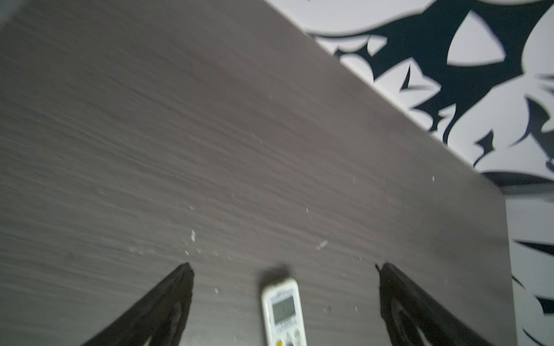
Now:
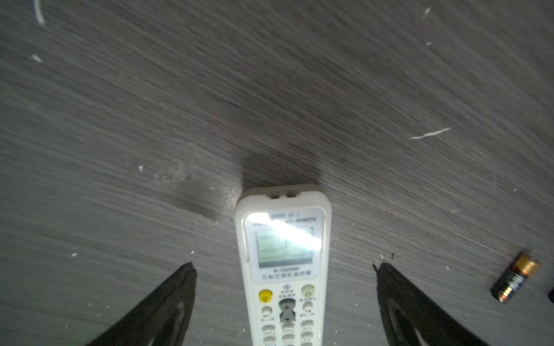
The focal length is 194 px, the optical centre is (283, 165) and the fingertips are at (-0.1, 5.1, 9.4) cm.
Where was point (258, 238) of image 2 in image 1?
[273, 307]
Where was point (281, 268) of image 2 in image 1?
[284, 322]
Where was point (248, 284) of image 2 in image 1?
[270, 336]
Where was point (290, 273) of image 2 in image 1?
[288, 325]
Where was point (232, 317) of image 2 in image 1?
out of view
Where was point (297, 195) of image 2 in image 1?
[283, 282]
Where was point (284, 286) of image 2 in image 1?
[287, 334]
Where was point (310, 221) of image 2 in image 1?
[291, 292]
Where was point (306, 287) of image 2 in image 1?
[296, 332]
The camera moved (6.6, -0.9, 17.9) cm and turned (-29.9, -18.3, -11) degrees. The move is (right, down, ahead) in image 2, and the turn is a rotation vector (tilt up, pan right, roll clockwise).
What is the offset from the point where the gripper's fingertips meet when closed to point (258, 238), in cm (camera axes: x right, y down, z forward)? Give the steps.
Same point in image 1: (273, 307)
Lens distortion: small
Corrected for the turn = (273, 307) rotated by (29.9, 18.3, 11) degrees = (319, 189)
Shift in x = 319 - 258 = 61 px
Pixels from centre = 319 - 283 = 36 px
Depth = (focal length * move right - pixels from centre * move ahead) / shift = (194 * 6.6 - 36 * 17.9) / 61 = (1280.4 - 644.4) / 61 = 636 / 61 = 10.4 cm
Right of the camera: about -1.3 cm
Down from the camera: about 3.7 cm
From the fingertips = (right, down, depth) - fingertips = (-1.3, 3.7, 10.4) - (-0.1, 5.1, 9.4) = (-1.2, -1.4, 1.0) cm
Is that point where the fingertips would close? no
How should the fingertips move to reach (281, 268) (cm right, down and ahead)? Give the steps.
Same point in image 1: (284, 322)
Lens distortion: small, but non-square pixels can throw off triangulation
Depth by eye: about 11.0 cm
Right of the camera: about -0.1 cm
Down from the camera: about 5.5 cm
From the fingertips = (right, down, depth) - fingertips = (-0.1, 5.5, 11.0) - (-0.1, 5.1, 9.4) = (0.0, 0.4, 1.6) cm
Is that point where the fingertips would close? maybe
